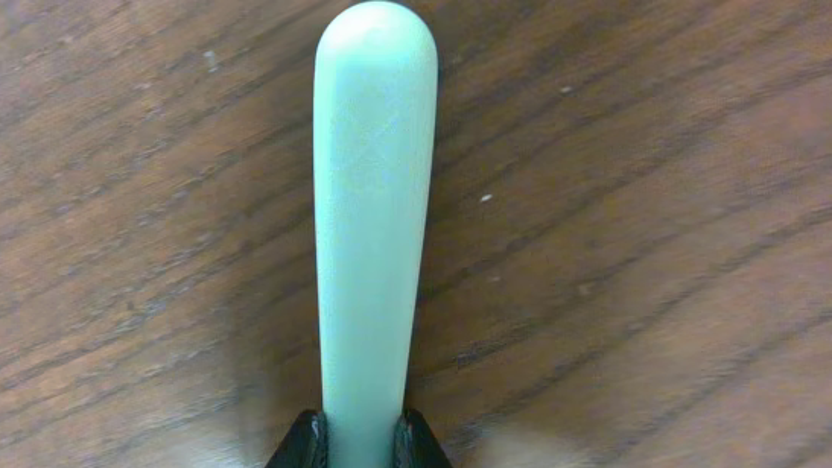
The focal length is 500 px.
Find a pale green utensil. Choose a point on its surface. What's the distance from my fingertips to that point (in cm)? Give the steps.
Where the fingertips would meet: pixel (355, 452), depth ≈ 9.5 cm
Pale green utensil: pixel (376, 85), depth ≈ 8.4 cm
Forward = object depth − fingertip depth = 8.4 − 9.5 = -1.1 cm
Right of the fingertips ≈ 0.4 cm
Down from the fingertips ≈ -6.6 cm
Distance = √(forward² + right² + down²) = √((-1.1)² + 0.4² + (-6.6)²) = 6.7 cm
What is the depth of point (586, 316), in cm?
9.3
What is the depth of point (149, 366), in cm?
10.4
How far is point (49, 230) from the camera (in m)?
0.10
